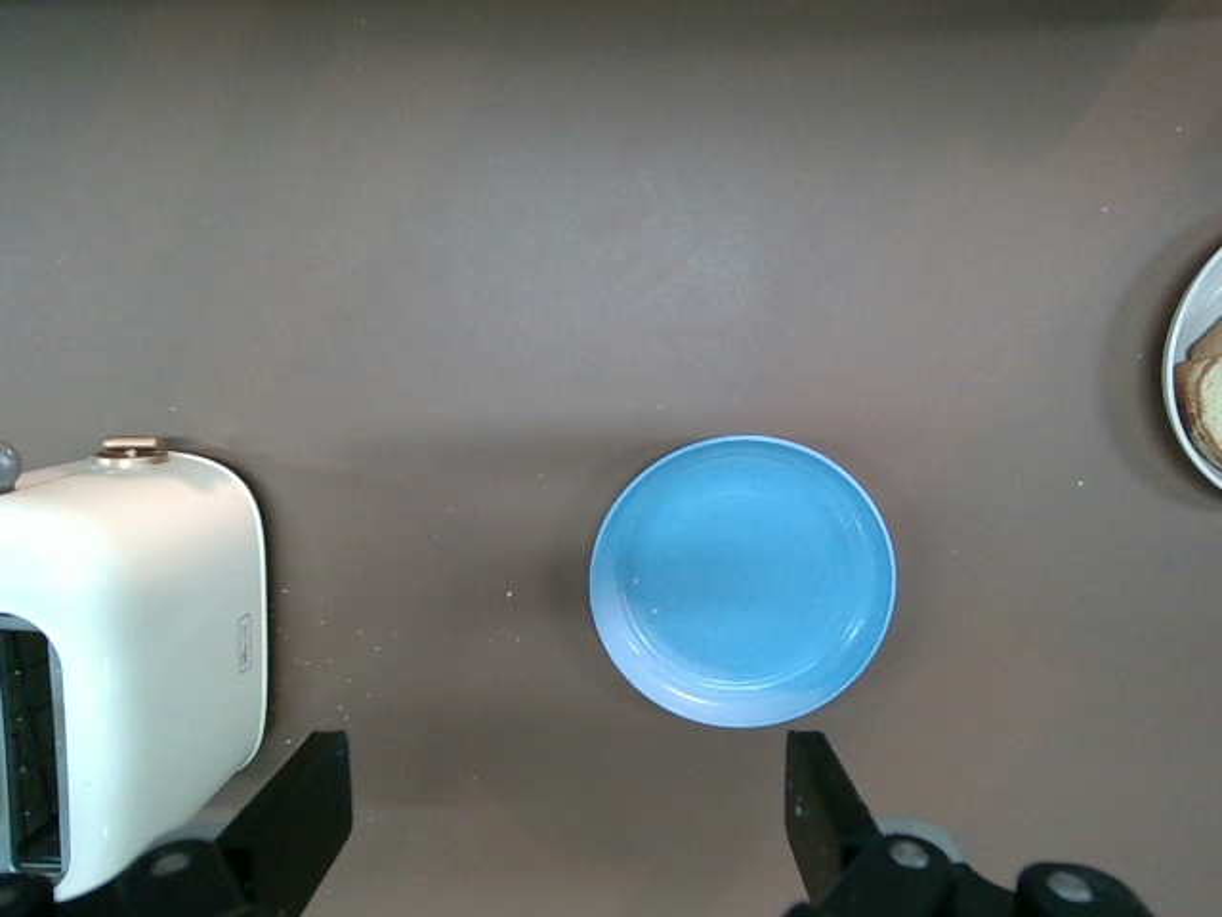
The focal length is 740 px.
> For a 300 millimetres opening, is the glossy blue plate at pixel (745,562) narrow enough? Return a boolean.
true
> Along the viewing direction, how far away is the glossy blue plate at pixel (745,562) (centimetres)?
49.5 centimetres
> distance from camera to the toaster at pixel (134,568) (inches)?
14.6 inches
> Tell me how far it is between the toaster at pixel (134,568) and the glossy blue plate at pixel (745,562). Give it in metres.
0.353 metres
